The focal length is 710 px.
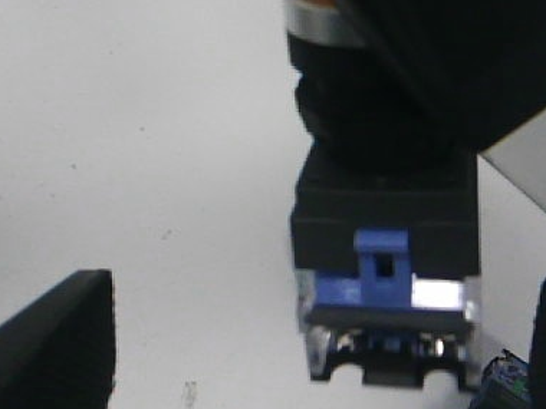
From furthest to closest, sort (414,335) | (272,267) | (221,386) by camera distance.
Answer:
(272,267) → (221,386) → (414,335)

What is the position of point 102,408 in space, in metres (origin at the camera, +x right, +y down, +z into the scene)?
(-0.027, 0.032, 0.119)

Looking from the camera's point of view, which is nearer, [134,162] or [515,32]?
[515,32]

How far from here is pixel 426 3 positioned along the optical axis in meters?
0.084

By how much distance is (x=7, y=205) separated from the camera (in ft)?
1.460

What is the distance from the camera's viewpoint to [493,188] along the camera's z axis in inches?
21.38

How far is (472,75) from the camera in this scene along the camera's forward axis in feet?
0.311

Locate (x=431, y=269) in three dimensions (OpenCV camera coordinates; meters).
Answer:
(0.031, 0.013, 0.137)

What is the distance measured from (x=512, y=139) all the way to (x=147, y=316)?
0.974 ft

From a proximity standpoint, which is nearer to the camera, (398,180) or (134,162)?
(398,180)

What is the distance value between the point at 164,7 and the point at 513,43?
519mm

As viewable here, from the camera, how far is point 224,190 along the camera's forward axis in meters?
0.486

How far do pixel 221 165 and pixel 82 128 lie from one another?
97 millimetres

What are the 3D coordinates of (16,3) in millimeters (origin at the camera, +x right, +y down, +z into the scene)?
(-194, -153, 546)

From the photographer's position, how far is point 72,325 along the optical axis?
10.5 centimetres

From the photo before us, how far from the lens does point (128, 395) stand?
0.394 metres

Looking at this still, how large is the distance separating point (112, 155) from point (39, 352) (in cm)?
39.9

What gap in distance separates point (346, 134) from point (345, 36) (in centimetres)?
2.2

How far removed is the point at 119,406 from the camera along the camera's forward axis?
1.277 feet

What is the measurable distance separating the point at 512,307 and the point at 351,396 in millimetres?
137

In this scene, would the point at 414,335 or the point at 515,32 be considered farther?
the point at 414,335

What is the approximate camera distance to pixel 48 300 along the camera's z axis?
108 millimetres

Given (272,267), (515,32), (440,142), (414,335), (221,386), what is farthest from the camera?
(272,267)
